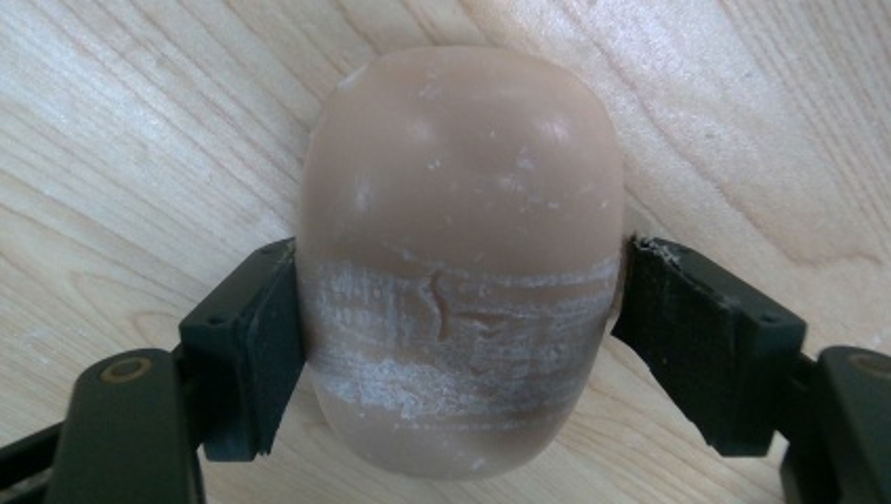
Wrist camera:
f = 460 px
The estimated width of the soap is 5.5 cm.
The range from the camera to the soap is 6.8 cm.
